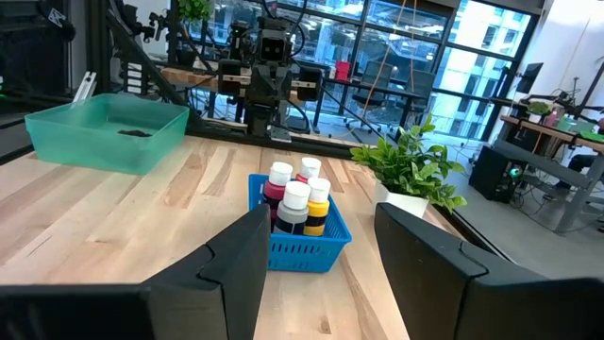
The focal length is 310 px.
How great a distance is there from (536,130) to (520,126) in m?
0.151

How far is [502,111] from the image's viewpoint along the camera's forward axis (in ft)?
13.012

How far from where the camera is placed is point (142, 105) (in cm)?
67.1

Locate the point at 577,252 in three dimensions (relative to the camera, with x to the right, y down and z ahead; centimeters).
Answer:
(216.3, 65.7, 240.3)

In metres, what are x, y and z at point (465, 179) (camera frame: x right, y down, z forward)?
(1.902, 0.128, 3.560)

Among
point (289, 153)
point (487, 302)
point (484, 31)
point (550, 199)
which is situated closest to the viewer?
point (487, 302)

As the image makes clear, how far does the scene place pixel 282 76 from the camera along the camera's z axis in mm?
538

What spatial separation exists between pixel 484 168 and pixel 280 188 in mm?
3547

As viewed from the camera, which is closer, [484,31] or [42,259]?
[42,259]

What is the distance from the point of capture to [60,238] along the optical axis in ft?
1.091

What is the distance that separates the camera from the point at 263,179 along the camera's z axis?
446mm

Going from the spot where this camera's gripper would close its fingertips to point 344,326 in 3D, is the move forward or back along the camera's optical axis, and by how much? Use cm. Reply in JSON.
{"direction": "forward", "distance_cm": 19.0}

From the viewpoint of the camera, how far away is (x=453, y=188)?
47.5cm

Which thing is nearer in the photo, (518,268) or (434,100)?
(518,268)

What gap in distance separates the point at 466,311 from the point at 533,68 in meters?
4.535

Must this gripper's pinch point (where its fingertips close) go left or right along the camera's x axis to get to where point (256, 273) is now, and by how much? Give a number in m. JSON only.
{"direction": "left", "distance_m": 0.023}

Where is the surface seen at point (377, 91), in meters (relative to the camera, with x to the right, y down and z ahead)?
(0.998, -1.008, 4.019)

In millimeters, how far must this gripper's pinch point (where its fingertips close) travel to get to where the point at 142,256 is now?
298

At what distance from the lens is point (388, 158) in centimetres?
45.9

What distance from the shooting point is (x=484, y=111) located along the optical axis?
414.7cm

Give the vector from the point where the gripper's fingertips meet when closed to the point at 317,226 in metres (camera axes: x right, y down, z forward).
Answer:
(0.008, 0.047, 0.245)

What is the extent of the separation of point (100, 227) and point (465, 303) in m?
0.405

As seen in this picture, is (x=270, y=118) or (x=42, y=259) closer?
(x=42, y=259)

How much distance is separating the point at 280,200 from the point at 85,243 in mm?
218

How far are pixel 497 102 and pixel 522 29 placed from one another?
0.987 metres

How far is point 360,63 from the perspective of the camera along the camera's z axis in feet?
12.951

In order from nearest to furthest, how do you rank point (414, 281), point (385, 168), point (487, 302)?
1. point (487, 302)
2. point (414, 281)
3. point (385, 168)
